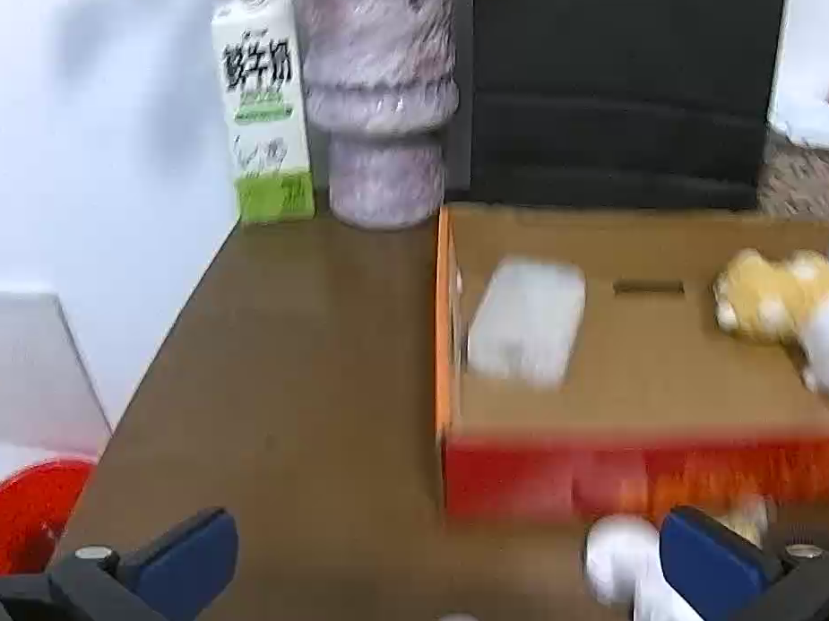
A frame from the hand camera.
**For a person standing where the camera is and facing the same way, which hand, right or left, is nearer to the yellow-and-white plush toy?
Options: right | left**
right

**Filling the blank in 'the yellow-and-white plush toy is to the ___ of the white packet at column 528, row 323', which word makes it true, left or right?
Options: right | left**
right

